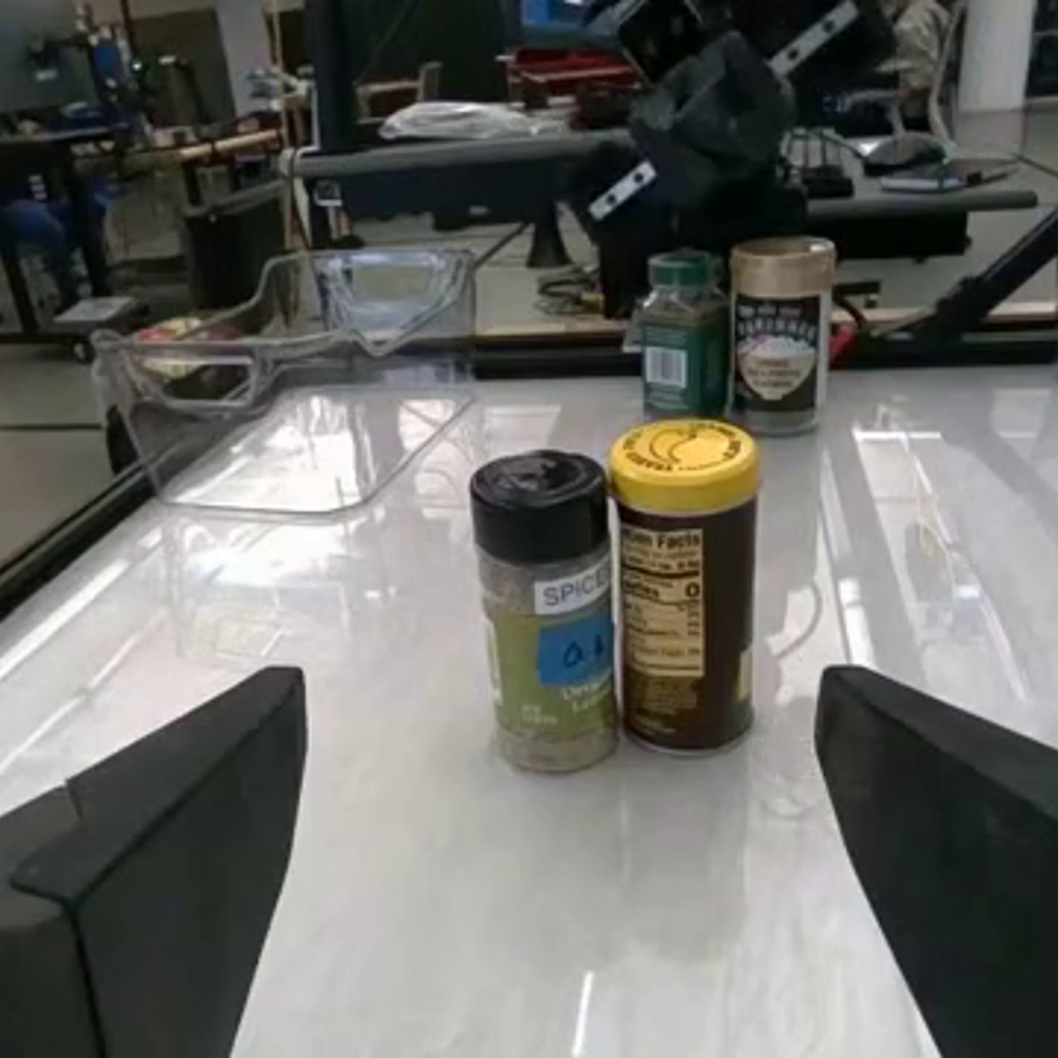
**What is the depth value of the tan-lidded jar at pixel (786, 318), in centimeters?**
56.8 cm

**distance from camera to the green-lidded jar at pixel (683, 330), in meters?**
0.596 m

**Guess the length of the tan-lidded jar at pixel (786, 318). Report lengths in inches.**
4.6 in

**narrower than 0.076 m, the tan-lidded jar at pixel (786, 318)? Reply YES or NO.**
YES

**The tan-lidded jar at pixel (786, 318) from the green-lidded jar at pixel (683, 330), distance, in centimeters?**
6.2 cm

